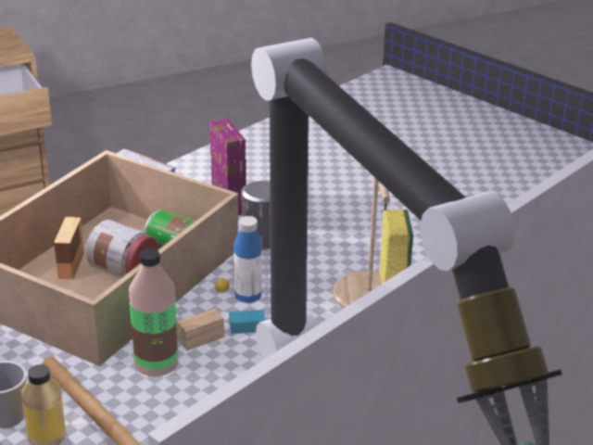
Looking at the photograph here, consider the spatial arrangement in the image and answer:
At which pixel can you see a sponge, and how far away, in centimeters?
(396, 243), 162.9 centimeters

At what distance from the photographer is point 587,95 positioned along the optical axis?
2427mm

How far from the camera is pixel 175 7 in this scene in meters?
4.612

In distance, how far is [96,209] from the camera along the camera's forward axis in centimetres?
215.0

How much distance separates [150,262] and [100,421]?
0.794ft

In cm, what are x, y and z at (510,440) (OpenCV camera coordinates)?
(22.2, 22.6, 116.3)

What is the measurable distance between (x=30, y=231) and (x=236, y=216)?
36.7cm

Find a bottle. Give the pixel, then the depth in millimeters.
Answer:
(153, 317), 1699 millimeters

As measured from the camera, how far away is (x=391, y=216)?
1.665 meters

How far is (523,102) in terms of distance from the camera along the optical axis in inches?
100.42

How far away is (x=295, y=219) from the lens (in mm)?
1550

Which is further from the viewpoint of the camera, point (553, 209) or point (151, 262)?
point (553, 209)

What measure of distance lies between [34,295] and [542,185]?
0.824m

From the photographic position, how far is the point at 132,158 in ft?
7.238

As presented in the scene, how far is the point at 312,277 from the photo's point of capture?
200.0 centimetres

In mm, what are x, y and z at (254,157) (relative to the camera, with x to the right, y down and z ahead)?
(-89, -138, 2377)

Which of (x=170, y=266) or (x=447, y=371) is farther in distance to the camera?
(x=170, y=266)

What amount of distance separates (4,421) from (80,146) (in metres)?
2.642
